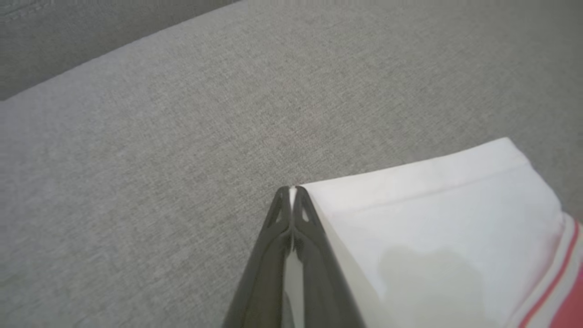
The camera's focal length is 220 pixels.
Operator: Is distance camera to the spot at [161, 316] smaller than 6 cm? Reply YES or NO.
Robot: NO
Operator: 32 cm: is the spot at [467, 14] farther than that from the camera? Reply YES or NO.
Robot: NO
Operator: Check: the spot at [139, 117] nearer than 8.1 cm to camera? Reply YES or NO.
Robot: NO
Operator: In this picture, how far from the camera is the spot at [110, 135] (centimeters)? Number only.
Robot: 10.5
